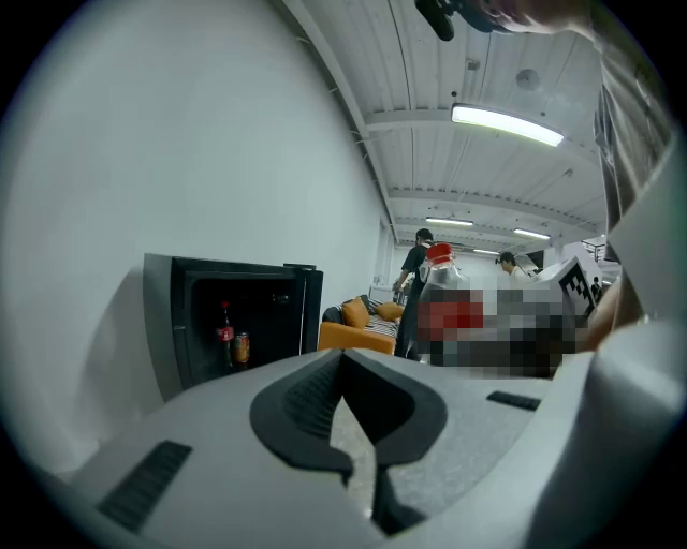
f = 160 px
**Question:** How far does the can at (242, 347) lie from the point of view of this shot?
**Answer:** The can at (242, 347) sits about 51.4 centimeters away.

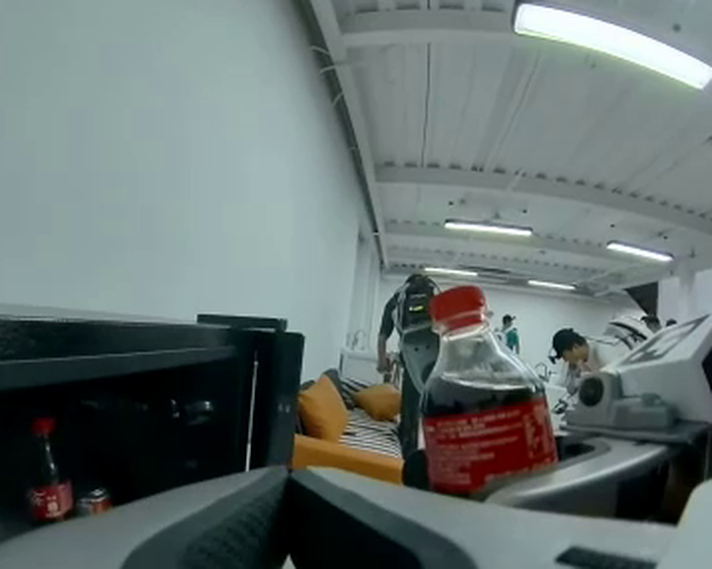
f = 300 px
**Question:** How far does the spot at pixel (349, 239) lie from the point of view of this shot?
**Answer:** The spot at pixel (349, 239) sits about 310.0 centimeters away.

